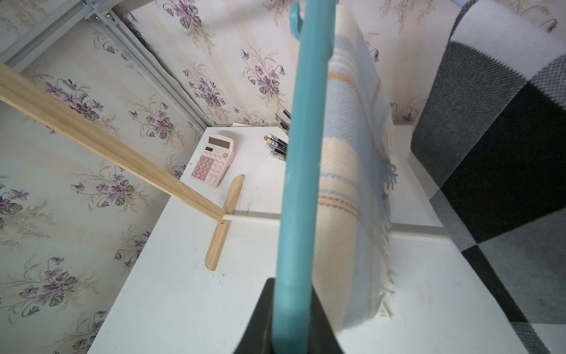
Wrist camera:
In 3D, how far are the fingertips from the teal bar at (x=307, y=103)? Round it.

Looks like 8 centimeters.

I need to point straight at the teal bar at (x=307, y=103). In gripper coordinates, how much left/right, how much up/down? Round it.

Go 1 centimeter right and 8 centimeters up.

